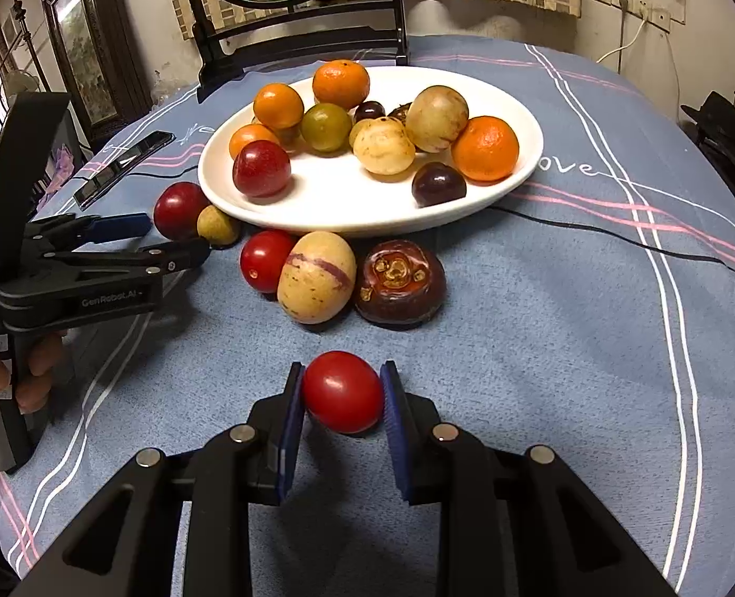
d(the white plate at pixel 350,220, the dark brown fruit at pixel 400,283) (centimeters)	3
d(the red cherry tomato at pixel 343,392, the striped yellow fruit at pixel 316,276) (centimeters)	5
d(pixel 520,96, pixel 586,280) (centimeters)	25
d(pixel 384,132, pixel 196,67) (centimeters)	147
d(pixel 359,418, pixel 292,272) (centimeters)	6
